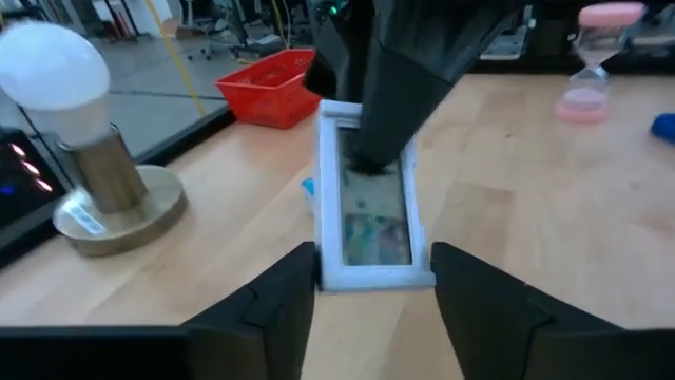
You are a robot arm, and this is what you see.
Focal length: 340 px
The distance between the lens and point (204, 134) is 17 inches.
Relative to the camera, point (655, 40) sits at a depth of 17 inches.
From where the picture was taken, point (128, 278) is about 9 inches away.
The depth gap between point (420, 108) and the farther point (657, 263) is 3 inches.
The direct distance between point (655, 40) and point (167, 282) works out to 24 inches.
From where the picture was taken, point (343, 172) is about 4 inches away.
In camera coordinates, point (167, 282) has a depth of 9 inches.
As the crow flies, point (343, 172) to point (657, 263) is 8 inches.
